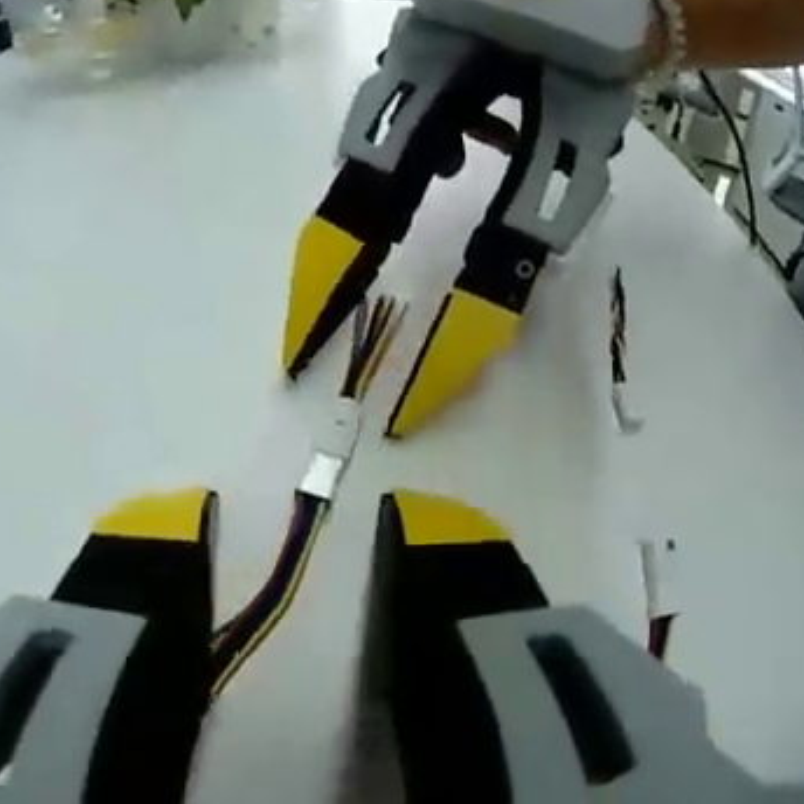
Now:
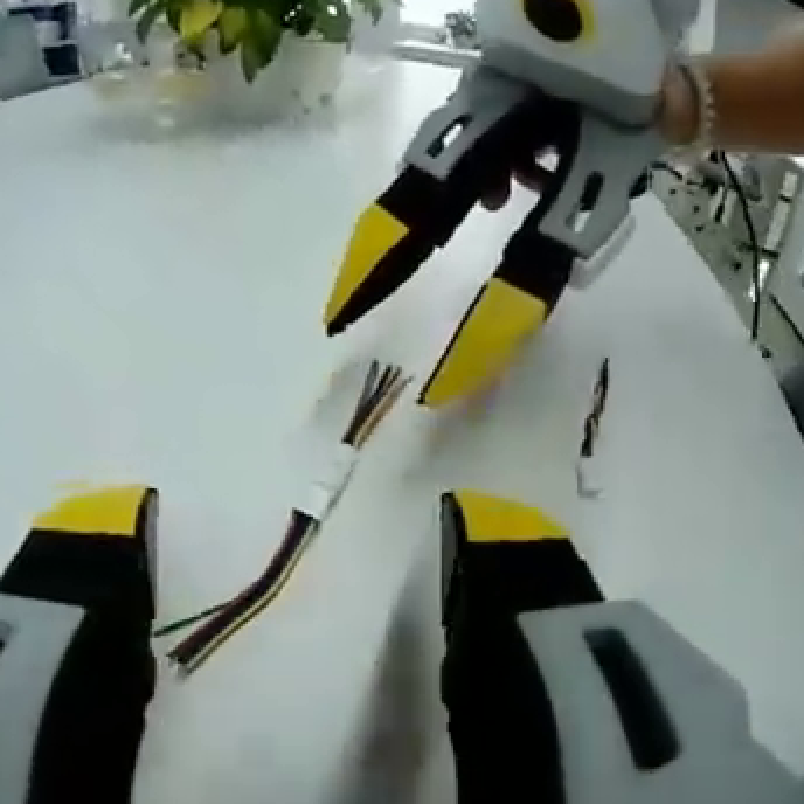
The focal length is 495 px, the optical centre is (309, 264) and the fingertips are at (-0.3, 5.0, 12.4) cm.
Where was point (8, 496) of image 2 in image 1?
out of view
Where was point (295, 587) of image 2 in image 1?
[310, 576]
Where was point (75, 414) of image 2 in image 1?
[26, 402]
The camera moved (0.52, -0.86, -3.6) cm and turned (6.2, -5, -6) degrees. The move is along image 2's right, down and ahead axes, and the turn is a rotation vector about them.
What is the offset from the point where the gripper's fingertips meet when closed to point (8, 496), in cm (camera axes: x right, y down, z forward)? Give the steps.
In image 1: out of view, so can't triangulate
Estimated depth ≈ 14.7 cm
Right of the camera ≈ -11.5 cm
Down from the camera ≈ 8.8 cm
From the fingertips = (right, down, depth) - fingertips = (-11.5, 8.8, 14.7) - (-0.3, 5.0, 12.4) = (-11.2, 3.8, 2.3) cm
Between the fingers? no
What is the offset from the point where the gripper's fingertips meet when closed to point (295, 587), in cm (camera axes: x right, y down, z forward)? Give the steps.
In image 1: (310, 576)
Lens distortion: too large to triangulate
Estimated depth ≈ 13.3 cm
Right of the camera ≈ -0.4 cm
Down from the camera ≈ 10.3 cm
From the fingertips = (right, down, depth) - fingertips = (-0.4, 10.3, 13.3) - (-0.3, 5.0, 12.4) = (-0.1, 5.3, 0.9) cm
Between the fingers? no
